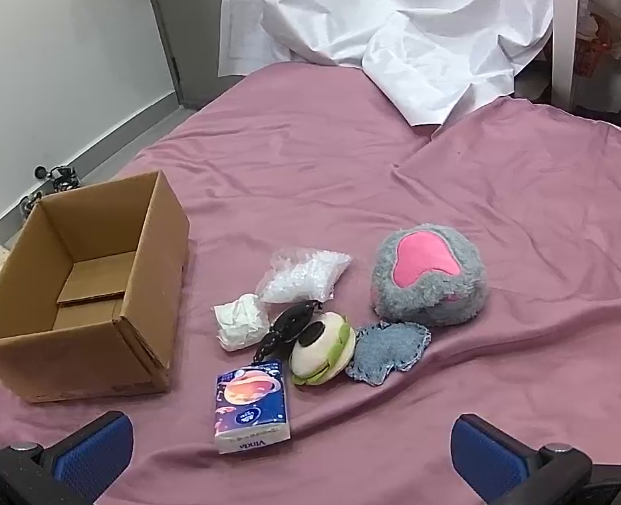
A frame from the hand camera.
Now find how far the spot at pixel 384,396 is from the spot at pixel 167,128.
[A] 431 mm
[B] 835 mm
[C] 1617 mm
[C] 1617 mm
I want the one farther from the camera, the spot at pixel 564,91 or the spot at pixel 384,396.
[A] the spot at pixel 384,396
[B] the spot at pixel 564,91
[B] the spot at pixel 564,91
What's the depth of the spot at pixel 340,26 in this frame?
[A] 8052 mm
[B] 1762 mm
[C] 3767 mm
[D] 824 mm
[D] 824 mm
Depth estimate for the spot at pixel 113,367, please.
[A] 773 mm
[B] 355 mm
[C] 3676 mm
[D] 1686 mm
[B] 355 mm
What is the distance between the camera and the spot at pixel 167,128?
[A] 1746 mm
[B] 894 mm
[A] 1746 mm
